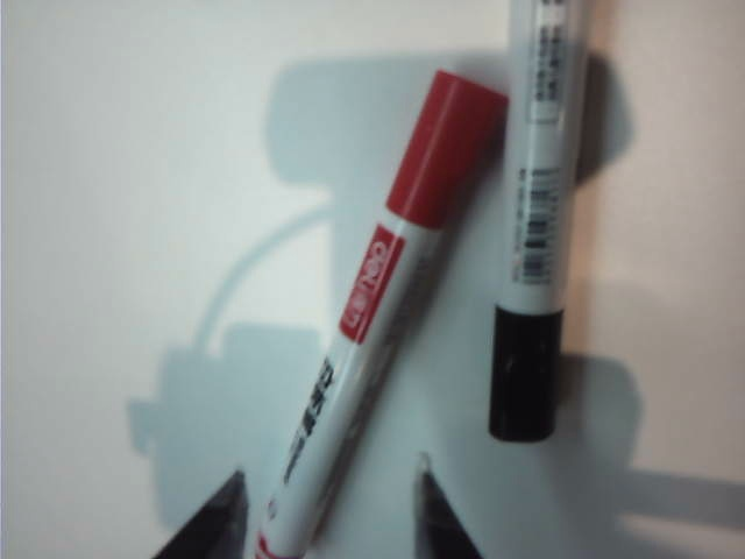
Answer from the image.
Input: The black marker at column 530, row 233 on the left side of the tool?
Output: no
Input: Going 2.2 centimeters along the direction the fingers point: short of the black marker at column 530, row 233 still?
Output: yes
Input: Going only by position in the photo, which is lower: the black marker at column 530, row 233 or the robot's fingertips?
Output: the robot's fingertips
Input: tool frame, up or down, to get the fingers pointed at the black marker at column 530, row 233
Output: up
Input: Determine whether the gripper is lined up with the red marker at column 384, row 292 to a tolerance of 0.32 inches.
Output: no
